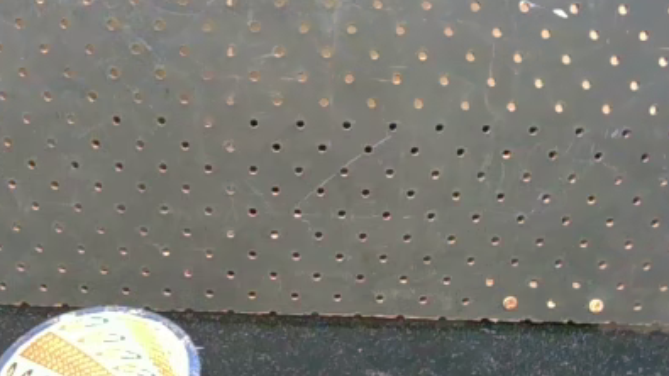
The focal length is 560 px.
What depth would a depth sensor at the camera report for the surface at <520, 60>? About 0.304 m.
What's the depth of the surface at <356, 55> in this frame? About 0.298 m.
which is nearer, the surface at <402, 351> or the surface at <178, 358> The surface at <178, 358>.
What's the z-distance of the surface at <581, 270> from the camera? About 0.335 m.
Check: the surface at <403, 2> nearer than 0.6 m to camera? Yes.
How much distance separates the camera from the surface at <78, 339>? About 0.248 m.
